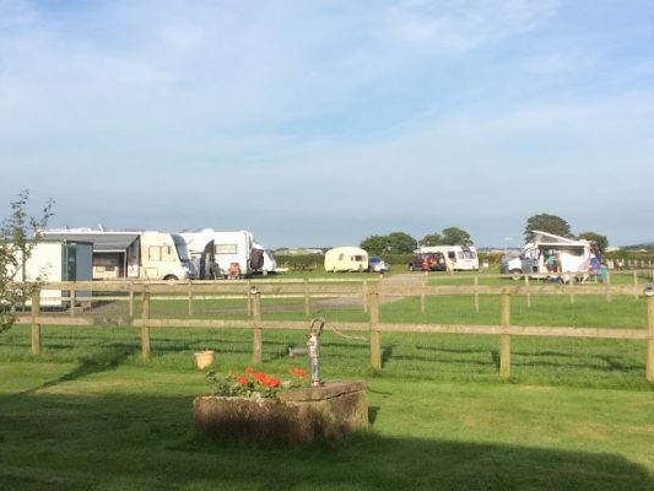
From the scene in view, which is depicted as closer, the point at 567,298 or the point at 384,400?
the point at 384,400

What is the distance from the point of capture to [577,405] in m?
8.61

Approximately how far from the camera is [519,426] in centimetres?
758

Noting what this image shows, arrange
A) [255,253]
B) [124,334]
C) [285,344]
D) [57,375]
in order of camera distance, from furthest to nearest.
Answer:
[255,253], [124,334], [285,344], [57,375]

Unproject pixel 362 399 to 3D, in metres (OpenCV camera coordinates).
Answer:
(0.30, 1.31, 7.30)

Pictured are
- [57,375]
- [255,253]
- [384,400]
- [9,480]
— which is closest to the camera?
[9,480]

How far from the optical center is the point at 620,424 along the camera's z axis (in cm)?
766

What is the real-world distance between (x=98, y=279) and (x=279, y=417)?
2788 cm

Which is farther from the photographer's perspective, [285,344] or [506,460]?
[285,344]

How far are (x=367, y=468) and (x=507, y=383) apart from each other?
14.9ft

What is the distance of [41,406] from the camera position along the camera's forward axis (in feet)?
29.4

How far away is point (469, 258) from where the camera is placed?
6167 centimetres

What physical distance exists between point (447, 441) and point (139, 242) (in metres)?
30.0

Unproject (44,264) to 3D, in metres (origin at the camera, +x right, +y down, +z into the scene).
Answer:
(-8.77, 0.59, 26.79)

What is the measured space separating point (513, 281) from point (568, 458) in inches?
1347

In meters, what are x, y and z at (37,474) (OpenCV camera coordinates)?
(-1.99, 1.58, 5.93)

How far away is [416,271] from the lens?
63359 millimetres

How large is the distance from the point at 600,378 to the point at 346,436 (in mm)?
4468

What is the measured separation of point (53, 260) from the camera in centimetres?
2670

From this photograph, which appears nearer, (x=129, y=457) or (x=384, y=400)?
(x=129, y=457)

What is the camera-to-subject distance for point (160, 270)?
119 ft

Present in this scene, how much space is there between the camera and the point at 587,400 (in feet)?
29.2

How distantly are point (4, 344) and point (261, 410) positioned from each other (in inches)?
395
